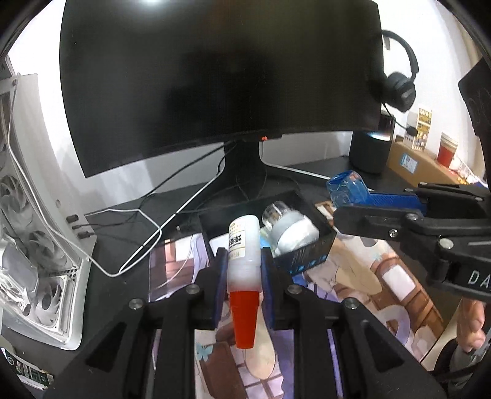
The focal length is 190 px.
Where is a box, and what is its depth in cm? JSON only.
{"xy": [215, 222], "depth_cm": 30.5}
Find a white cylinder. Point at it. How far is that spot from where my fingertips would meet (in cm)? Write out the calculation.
Where the fingertips would meet: pixel (243, 253), depth: about 13.1 cm
White cylinder: pixel (244, 245), depth: about 11.4 cm
Forward = object depth - fingertip depth = 11.4 - 13.1 = -1.7 cm
Right of the fingertips: about 0.1 cm
Down from the fingertips: about -0.9 cm
Total distance = sqrt(forward^2 + right^2 + down^2) = sqrt((-1.7)^2 + 0.1^2 + (-0.9)^2) = 1.9 cm
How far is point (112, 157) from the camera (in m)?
0.23
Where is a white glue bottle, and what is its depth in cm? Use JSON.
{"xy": [244, 286], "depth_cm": 10.2}
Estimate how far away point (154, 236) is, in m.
0.34
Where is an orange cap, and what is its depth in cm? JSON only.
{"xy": [244, 302], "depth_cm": 10.3}
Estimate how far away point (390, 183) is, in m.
0.46
